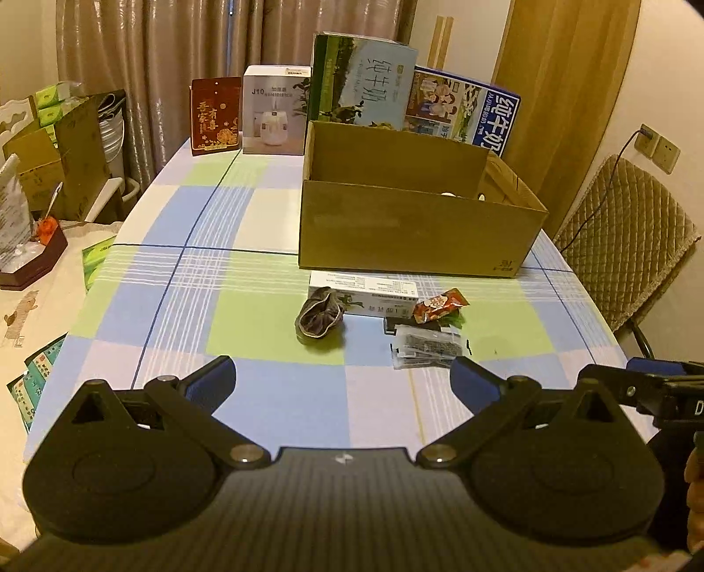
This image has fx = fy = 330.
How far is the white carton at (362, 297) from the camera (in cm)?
39.1
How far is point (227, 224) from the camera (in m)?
0.483
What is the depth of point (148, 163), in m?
1.449
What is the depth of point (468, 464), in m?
0.057
